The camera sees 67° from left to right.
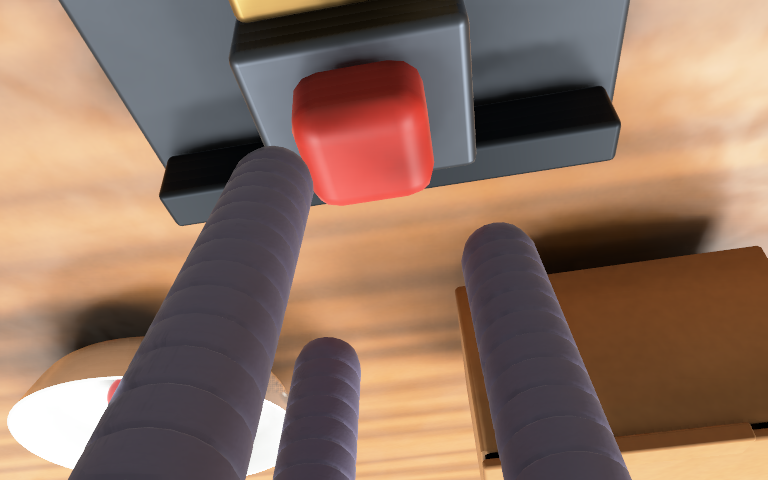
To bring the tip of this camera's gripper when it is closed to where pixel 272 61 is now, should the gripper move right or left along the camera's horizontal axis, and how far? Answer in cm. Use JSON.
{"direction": "left", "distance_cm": 2.3}

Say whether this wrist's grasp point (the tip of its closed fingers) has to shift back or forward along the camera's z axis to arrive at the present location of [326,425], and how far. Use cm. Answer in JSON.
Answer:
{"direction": "back", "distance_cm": 1.8}

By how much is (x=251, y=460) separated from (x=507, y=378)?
40.0 centimetres

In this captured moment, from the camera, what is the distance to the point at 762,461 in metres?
0.269

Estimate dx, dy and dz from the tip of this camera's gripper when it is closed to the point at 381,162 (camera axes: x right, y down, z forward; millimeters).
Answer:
(3, -24, 4)

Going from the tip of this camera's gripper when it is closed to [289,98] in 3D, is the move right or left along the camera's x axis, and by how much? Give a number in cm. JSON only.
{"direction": "left", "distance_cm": 2.1}

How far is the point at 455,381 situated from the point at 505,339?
370 millimetres

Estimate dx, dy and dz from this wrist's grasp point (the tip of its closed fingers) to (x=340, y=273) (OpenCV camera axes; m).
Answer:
(-0.021, 0.015, 0.195)

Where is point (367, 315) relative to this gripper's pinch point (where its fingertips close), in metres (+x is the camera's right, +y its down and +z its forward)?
(-0.007, 0.044, 0.232)

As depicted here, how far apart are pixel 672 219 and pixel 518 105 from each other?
0.526ft

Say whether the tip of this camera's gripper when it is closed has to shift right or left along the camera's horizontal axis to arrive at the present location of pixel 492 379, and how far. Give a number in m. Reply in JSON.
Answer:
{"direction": "right", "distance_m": 0.022}

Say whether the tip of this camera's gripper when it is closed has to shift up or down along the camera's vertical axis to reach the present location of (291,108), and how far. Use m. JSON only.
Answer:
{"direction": "up", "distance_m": 0.039}

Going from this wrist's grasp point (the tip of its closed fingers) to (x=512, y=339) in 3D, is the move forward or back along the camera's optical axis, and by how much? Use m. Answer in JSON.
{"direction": "back", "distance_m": 0.044}

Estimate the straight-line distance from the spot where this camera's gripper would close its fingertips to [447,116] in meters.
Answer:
0.047

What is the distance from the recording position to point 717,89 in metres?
0.249

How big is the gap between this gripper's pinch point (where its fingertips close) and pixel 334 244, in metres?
0.176

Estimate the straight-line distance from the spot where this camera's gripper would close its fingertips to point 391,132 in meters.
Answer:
0.030

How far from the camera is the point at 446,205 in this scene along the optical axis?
0.972 ft

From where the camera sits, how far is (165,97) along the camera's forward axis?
198mm

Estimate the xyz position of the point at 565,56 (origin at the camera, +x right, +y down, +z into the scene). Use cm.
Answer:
(6.0, -6.1, 19.4)
